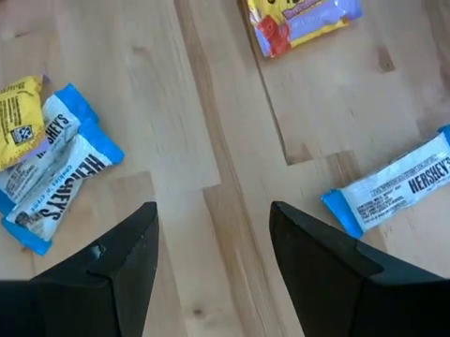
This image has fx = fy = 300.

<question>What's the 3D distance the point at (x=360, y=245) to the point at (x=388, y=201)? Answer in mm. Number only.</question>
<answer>126</answer>
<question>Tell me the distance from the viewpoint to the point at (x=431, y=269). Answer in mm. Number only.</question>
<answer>196</answer>
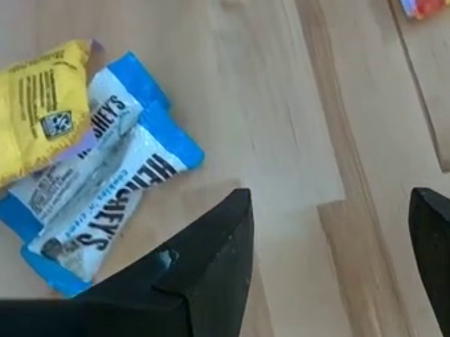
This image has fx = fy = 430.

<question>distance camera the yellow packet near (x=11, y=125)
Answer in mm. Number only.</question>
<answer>193</answer>
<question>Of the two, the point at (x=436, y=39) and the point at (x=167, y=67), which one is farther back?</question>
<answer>point at (x=167, y=67)</answer>
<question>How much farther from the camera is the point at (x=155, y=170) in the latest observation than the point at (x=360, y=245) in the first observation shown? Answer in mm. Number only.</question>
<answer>112</answer>
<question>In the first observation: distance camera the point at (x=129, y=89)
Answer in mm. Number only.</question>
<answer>206</answer>
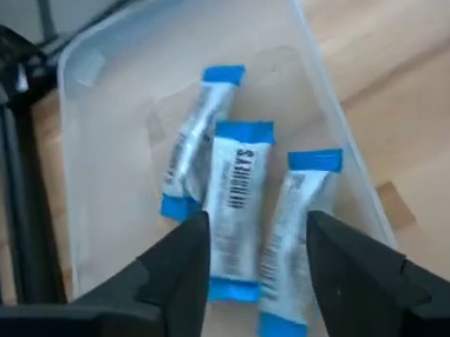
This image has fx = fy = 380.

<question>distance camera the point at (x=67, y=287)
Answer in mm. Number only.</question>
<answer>249</answer>
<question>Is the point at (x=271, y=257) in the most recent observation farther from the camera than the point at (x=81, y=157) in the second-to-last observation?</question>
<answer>no</answer>
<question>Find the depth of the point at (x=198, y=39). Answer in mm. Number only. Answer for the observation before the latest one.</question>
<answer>215</answer>
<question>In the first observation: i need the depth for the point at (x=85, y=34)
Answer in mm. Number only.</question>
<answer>211</answer>
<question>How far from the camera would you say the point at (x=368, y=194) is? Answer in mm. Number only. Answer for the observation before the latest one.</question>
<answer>183</answer>
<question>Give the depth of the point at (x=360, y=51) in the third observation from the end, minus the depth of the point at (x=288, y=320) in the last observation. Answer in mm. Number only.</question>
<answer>58</answer>
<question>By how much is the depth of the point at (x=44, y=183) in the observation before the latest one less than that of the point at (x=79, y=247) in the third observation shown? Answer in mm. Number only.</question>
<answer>48</answer>
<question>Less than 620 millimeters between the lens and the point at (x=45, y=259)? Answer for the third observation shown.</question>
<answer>yes</answer>
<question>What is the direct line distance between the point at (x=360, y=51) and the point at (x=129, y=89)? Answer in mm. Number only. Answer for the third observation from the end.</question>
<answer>160</answer>
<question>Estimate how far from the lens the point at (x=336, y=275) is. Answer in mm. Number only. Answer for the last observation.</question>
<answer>84</answer>
